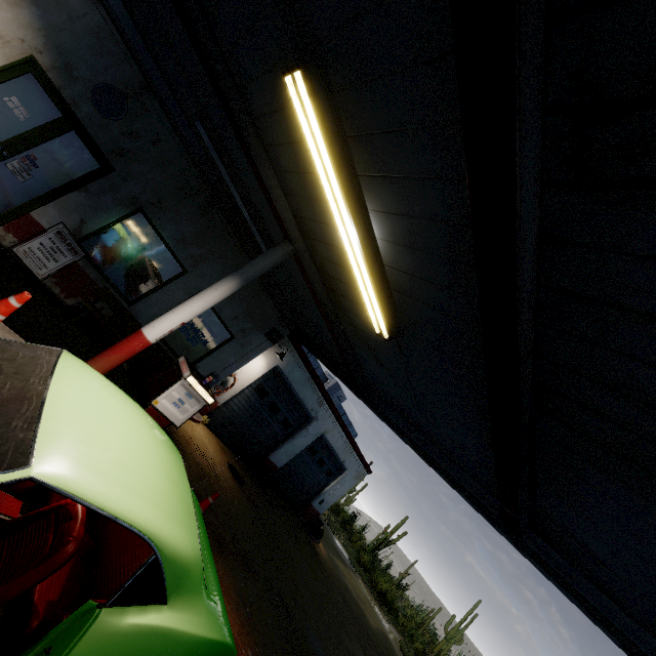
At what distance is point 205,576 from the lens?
120 inches

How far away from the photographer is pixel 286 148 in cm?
387

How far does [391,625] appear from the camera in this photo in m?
26.9

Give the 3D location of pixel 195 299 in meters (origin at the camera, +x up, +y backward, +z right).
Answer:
(0.41, -4.78, -1.93)

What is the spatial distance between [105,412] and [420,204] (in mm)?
2890

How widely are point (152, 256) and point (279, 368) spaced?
5.88 meters

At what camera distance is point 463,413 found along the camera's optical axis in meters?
4.15

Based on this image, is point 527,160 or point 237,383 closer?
point 527,160

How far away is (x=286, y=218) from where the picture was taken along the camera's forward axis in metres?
4.93

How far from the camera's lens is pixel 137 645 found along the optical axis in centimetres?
216

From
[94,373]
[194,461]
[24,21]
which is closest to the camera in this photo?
[94,373]

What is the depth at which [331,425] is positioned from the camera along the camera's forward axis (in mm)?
14656

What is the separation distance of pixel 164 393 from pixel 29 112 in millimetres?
5768

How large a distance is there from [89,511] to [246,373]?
8.26 m

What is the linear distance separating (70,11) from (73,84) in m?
1.07

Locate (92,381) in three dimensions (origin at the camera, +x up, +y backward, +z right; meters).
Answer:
(-0.44, -2.66, -1.91)

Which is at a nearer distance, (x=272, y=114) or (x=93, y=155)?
(x=272, y=114)

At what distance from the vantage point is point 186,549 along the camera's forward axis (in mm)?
2459

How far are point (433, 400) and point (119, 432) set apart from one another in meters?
3.83

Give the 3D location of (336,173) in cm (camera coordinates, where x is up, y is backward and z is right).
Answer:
(144, -307, 8)

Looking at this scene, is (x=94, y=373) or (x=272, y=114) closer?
(x=94, y=373)

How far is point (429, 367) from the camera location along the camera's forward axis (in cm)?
417

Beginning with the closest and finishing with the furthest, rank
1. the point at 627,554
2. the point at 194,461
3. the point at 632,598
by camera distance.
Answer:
the point at 627,554 → the point at 632,598 → the point at 194,461
